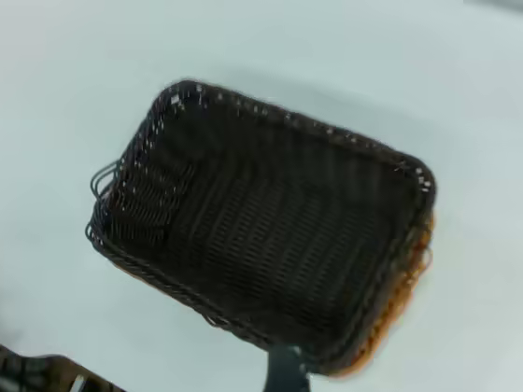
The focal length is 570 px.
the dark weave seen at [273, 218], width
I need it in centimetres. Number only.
21.6
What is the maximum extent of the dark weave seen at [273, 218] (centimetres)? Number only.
30.6
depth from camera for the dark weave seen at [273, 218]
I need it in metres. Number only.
0.640
